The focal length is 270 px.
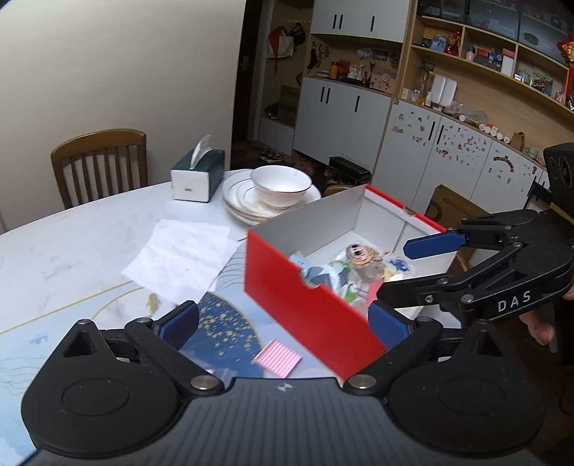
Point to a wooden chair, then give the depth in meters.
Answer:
(100, 161), 0.940 meters

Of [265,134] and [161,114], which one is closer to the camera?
[161,114]

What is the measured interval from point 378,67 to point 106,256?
246.5cm

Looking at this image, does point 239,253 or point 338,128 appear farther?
point 338,128

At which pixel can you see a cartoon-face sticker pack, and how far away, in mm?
(362, 256), 381 mm

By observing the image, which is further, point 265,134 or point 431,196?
point 265,134

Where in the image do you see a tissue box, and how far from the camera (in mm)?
(197, 176), 514 mm

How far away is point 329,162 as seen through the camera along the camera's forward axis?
7.206ft

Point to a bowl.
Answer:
[280,186]

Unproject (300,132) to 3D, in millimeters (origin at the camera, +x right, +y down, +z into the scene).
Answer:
(165, -1063, 2536)

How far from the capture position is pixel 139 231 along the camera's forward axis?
0.45 meters

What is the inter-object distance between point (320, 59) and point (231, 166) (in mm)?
1430

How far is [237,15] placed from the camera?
0.94m

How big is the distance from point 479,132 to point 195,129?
5.599ft

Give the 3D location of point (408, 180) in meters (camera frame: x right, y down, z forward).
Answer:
(0.933, -0.432, 1.825)

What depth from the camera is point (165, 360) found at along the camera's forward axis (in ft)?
0.21

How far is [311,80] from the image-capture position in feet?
7.24

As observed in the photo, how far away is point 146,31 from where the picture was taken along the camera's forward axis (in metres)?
0.75

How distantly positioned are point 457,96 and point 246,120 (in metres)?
2.35

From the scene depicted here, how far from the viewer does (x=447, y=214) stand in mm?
1510

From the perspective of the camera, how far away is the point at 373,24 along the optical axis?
1.52 meters
